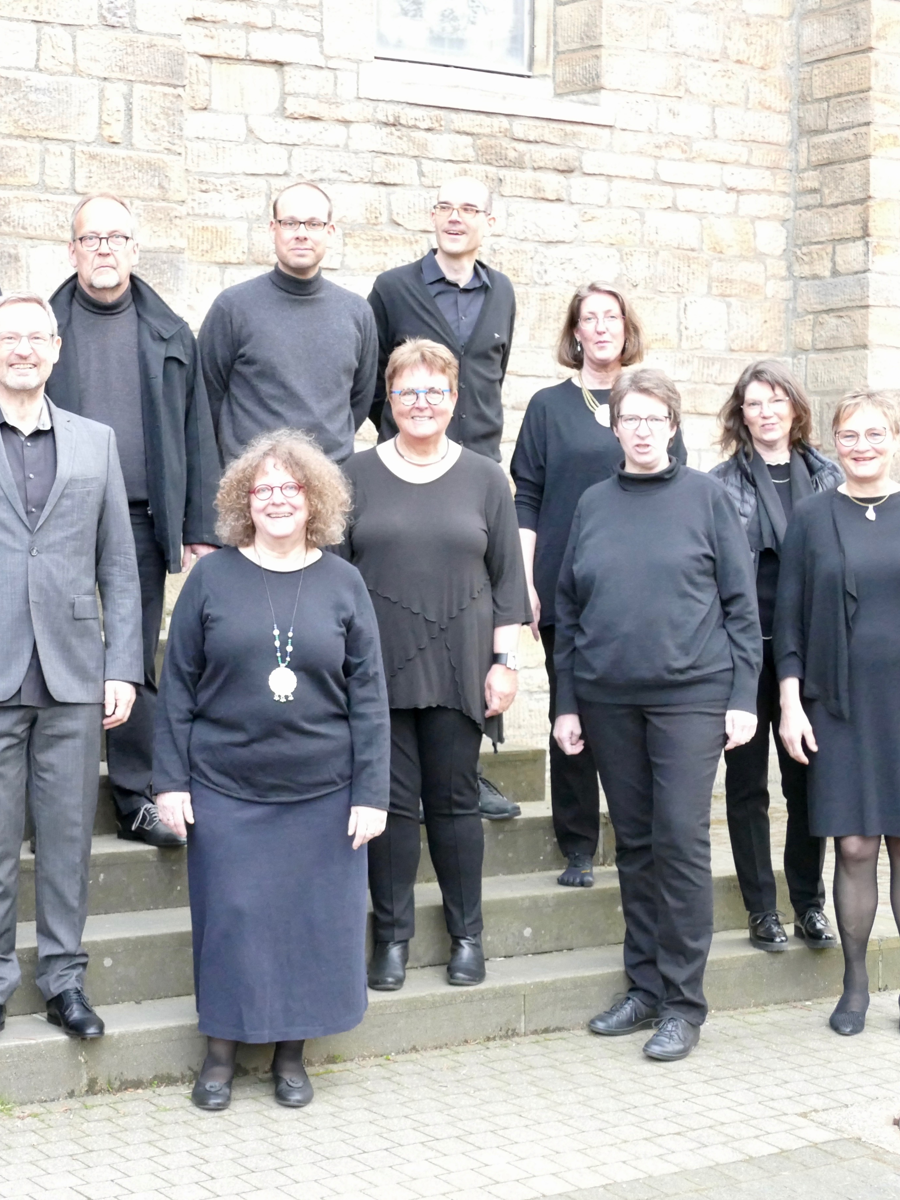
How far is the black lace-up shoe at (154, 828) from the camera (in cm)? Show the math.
Edge pixels: (119, 824), (185, 841)
True size parallel to the image plane ≈ 18.7 cm
Apparent size = sqrt((185 - 119)^2 + (841 - 824)^2) = 68 px
Focal length ≈ 2300 px
Distance = focal length * true size / apparent size = 2300 * 18.7 / 68 = 632.5 cm
